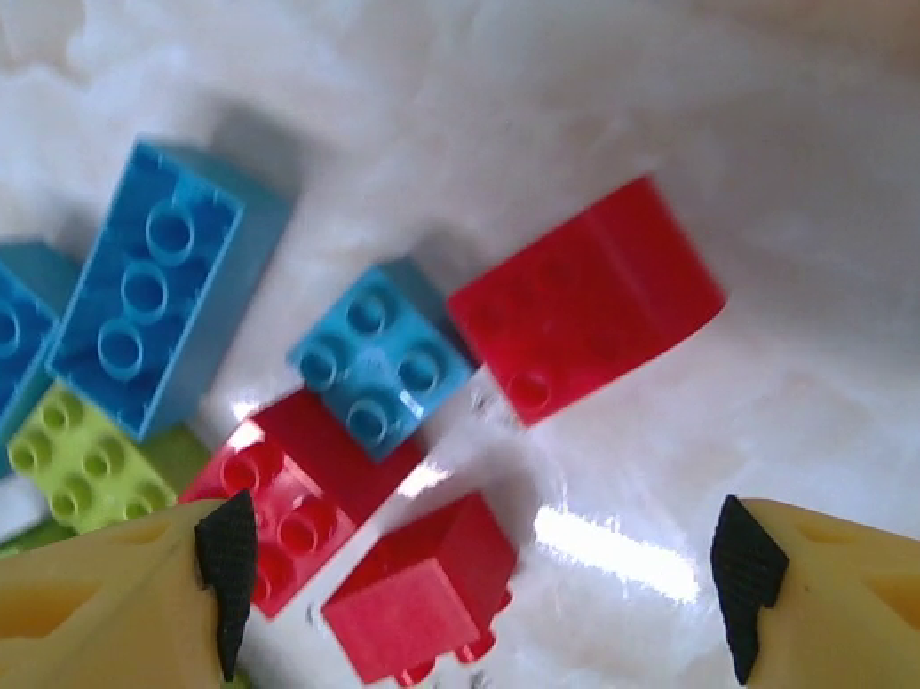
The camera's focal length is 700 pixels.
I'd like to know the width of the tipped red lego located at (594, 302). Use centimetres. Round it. 3 centimetres
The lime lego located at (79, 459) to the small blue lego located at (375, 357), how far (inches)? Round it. 3 inches
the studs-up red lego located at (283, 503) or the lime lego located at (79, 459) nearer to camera The studs-up red lego
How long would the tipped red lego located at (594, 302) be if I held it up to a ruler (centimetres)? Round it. 5 centimetres
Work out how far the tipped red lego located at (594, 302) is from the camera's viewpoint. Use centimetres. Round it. 14 centimetres
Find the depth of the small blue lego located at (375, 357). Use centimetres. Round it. 15 centimetres
